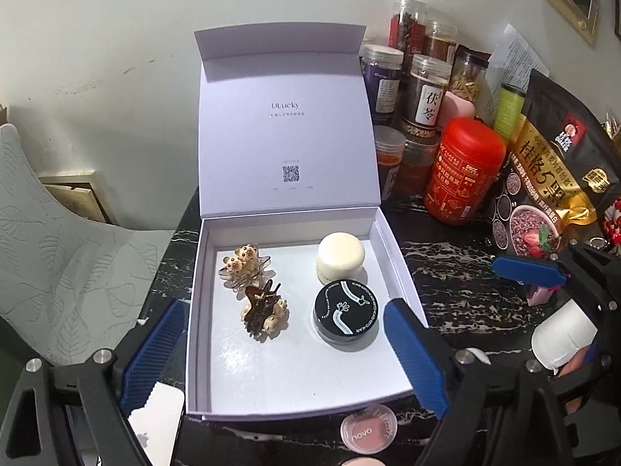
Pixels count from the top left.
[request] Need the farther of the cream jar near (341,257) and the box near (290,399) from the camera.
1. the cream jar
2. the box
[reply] 1.
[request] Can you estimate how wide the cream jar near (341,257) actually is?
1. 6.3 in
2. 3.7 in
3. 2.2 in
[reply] 3.
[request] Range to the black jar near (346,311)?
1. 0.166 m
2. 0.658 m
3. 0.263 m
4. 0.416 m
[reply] 3.
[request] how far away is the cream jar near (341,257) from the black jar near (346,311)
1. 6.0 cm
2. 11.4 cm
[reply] 1.
